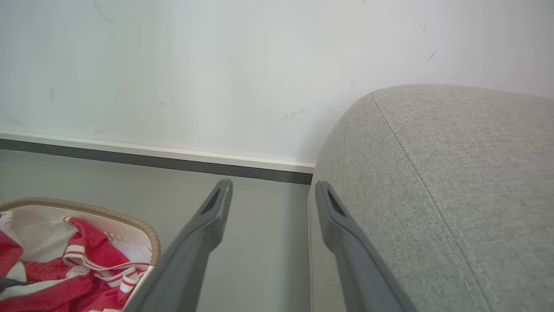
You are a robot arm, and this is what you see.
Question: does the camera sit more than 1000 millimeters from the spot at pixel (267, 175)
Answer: Nope

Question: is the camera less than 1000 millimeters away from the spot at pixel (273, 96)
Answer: Yep

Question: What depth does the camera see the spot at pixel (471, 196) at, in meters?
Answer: 0.12 meters

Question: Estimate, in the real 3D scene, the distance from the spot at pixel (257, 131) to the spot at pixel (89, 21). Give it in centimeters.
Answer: 37 centimeters

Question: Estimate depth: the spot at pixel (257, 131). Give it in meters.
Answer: 0.49 meters

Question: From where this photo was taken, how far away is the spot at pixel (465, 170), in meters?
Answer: 0.14 meters

